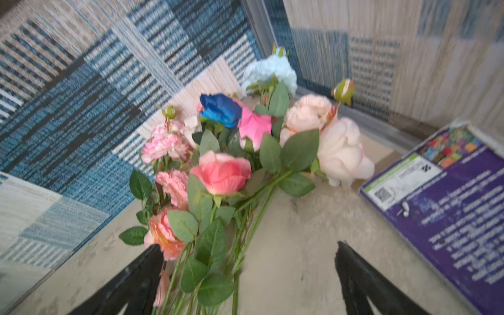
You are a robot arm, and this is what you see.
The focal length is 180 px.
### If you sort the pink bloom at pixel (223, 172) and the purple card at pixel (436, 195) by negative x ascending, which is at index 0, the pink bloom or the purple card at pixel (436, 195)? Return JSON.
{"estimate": "the purple card"}

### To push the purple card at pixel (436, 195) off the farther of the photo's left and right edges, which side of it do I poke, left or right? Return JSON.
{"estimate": "right"}

